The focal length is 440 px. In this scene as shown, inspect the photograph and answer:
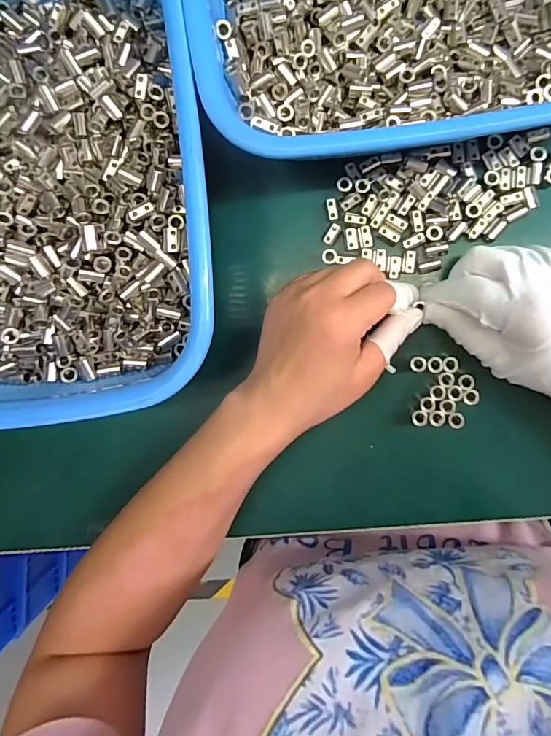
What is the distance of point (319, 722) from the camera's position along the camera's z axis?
0.20m

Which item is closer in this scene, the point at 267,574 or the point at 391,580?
the point at 391,580

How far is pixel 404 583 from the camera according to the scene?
230 millimetres

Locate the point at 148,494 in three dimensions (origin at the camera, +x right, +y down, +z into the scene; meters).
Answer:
(-0.072, 0.069, 0.297)

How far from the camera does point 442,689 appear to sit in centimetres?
18.9

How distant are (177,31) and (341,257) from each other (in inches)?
6.33

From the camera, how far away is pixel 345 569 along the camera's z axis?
0.25 meters

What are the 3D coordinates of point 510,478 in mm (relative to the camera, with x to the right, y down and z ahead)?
(156, 68, 293)

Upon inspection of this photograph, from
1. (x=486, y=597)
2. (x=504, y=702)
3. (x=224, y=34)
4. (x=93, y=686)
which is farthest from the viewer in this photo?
(x=93, y=686)

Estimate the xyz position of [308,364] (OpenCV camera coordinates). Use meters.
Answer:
(0.020, -0.005, 0.248)

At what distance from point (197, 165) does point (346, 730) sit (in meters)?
0.25

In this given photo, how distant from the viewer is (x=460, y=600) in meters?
0.21

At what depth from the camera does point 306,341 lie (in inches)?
9.67

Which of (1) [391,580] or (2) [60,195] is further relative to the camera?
(2) [60,195]

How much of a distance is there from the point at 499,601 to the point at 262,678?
0.342 ft

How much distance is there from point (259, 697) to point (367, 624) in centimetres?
5.0

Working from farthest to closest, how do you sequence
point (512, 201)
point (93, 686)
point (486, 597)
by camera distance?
point (93, 686), point (512, 201), point (486, 597)

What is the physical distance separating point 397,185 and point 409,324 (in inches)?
3.68

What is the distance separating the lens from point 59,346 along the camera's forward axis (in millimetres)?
296

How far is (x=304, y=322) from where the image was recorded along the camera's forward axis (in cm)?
24.4

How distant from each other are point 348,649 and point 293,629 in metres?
0.03

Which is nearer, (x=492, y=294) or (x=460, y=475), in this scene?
(x=492, y=294)

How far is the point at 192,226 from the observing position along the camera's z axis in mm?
236
